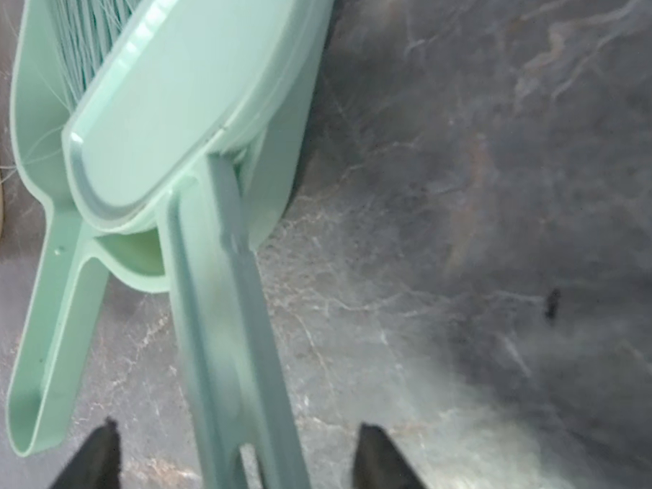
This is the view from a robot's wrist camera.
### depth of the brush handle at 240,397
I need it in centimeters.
The camera is 9.1cm from the brush handle at 240,397.

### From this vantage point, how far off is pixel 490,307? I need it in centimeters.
10.7cm.

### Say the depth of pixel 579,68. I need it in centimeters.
Its depth is about 8.9cm.

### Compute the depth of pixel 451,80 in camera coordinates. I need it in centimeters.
Somewhere near 10.1cm.

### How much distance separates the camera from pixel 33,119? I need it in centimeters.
I'd estimate 16.4cm.

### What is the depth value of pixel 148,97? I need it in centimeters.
Around 12.1cm.

